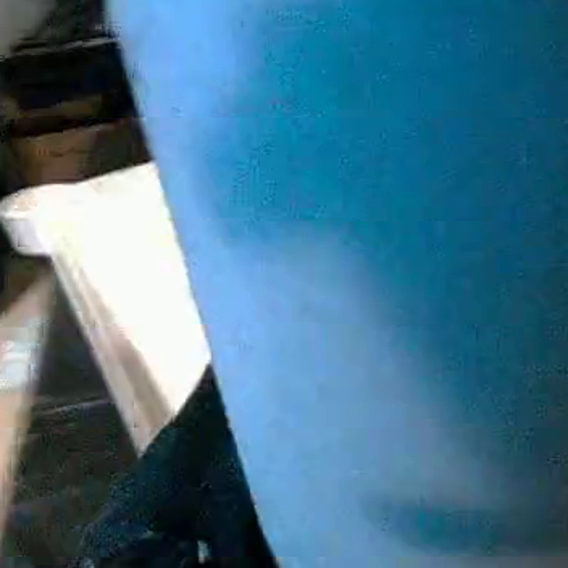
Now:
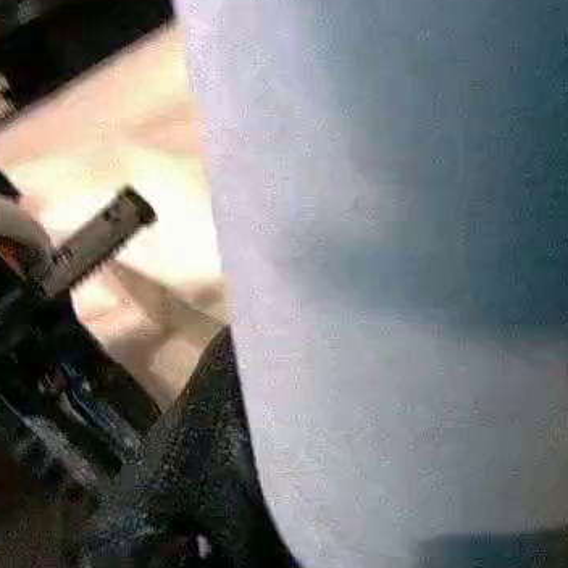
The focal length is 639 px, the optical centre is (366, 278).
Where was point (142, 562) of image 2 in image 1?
on the gripper
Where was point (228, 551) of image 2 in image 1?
on the gripper
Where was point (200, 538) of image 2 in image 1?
on the gripper
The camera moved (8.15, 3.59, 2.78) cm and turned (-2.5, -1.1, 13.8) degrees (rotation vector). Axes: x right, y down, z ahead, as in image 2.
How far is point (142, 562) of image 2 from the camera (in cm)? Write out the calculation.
Same point in image 1: it moves with the camera, so can't triangulate
Depth by eye ~ 6.1 cm
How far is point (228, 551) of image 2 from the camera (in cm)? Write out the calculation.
Same point in image 1: it moves with the camera, so can't triangulate
Depth by eye ~ 6.8 cm
